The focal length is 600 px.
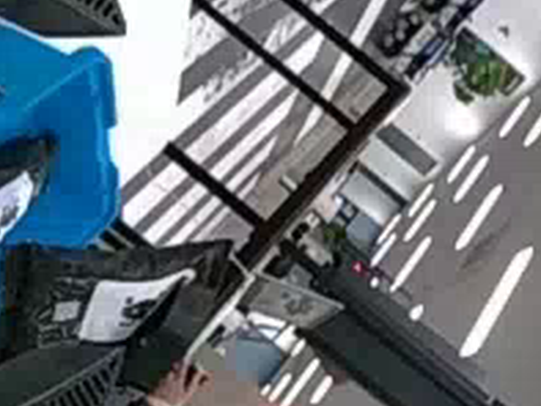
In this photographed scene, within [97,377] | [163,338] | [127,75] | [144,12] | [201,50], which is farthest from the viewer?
[201,50]

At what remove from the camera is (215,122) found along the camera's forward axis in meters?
4.060

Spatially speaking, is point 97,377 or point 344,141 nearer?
point 97,377

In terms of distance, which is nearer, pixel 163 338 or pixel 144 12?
pixel 163 338

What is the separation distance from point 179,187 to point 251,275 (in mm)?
3076

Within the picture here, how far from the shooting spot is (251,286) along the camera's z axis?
1.568 m

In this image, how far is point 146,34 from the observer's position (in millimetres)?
620

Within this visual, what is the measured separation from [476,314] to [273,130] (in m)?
2.652

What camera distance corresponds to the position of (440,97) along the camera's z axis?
933.7cm

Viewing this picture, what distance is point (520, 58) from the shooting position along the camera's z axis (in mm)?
8893

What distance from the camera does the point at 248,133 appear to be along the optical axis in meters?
5.098

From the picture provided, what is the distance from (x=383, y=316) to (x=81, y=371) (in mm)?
2006

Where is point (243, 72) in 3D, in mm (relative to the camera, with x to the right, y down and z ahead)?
(-163, -824, 3774)

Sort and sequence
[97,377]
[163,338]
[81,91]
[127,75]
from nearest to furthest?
[97,377]
[163,338]
[81,91]
[127,75]

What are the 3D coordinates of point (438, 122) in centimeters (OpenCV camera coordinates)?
(274.6, -132.7, 946.8)

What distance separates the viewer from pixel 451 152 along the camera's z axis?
31.313 feet

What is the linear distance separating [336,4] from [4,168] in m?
4.310

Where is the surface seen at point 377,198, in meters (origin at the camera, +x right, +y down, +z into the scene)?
(1.831, -0.070, 9.963)

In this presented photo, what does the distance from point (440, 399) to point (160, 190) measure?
2.636m

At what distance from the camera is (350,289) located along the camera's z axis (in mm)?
2079

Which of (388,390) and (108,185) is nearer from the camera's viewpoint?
(108,185)

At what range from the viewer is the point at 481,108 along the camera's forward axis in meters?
9.234

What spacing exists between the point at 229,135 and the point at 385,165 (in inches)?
217.77
